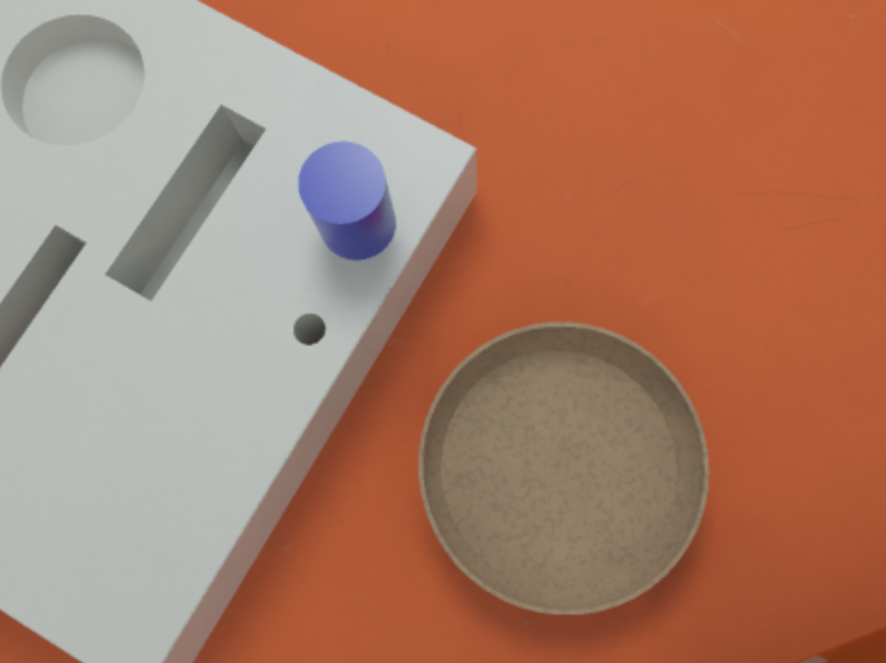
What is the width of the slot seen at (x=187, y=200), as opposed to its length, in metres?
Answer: About 0.017 m
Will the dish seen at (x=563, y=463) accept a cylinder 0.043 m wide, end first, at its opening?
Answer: Yep
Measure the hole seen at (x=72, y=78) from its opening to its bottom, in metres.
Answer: About 0.013 m
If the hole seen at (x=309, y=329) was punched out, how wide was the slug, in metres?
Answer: About 0.010 m
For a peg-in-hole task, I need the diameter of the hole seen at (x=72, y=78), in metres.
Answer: About 0.045 m
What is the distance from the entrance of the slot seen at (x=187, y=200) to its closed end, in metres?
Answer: About 0.026 m
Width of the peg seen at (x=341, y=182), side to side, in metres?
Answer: About 0.023 m
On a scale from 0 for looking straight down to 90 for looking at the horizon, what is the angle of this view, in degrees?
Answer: About 13 degrees
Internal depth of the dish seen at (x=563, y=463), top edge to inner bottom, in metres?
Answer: About 0.014 m
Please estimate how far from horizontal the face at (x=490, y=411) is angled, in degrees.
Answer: About 0 degrees
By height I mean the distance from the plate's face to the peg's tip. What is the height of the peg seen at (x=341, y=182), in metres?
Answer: About 0.032 m
